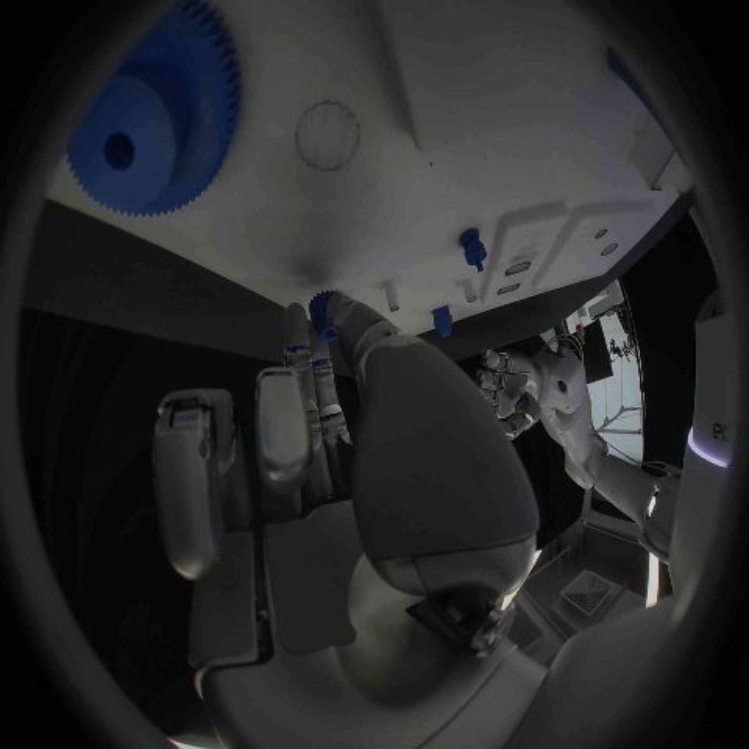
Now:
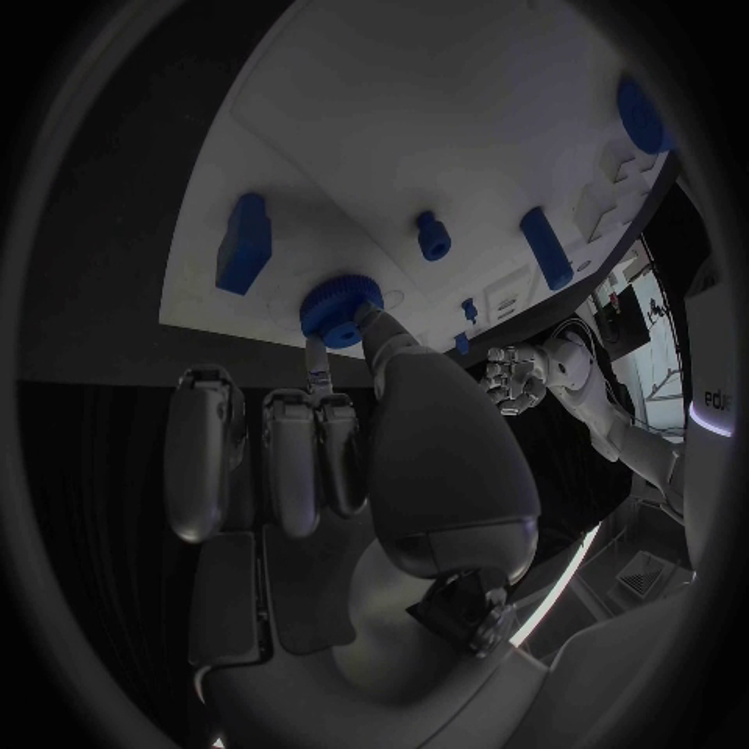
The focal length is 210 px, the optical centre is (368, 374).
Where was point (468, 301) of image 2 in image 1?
[472, 234]
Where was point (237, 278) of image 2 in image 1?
moved
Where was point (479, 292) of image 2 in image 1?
[494, 220]
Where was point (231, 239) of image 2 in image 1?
moved
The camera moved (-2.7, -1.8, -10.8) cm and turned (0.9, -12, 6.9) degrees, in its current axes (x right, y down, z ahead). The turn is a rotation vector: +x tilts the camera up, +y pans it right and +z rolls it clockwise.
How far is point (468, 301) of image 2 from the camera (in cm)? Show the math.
In image 1: (472, 234)
Lens distortion: too large to triangulate
Depth ≈ 21.1 cm
